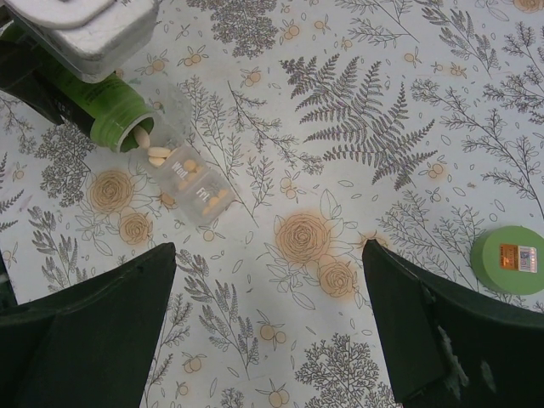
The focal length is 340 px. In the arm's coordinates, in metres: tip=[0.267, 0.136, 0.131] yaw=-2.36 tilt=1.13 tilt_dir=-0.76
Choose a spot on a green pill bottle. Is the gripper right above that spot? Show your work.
Green pill bottle: at (106, 108)
Where the gripper would land: (281, 269)
Error right in the picture ≈ -0.115 m
Error up in the picture ≈ 0.104 m
Picture right, in the arm's axes = (cos(yaw), sin(yaw)) = (cos(-2.36), sin(-2.36)) = (-0.710, -0.704)
Picture up, in the arm's axes = (-sin(yaw), cos(yaw)) = (0.704, -0.710)
Move = error right × picture right + error up × picture up = -0.115 × (-0.710, -0.704) + 0.104 × (0.704, -0.710) = (0.155, 0.007) m
Goal = tip + move = (0.267, 0.136) + (0.155, 0.007) = (0.422, 0.143) m
Length of the move = √(0.155² + 0.007²) = 0.155 m
Lined up (within 0.02 m)? 0.155 ≥ 0.02, so no
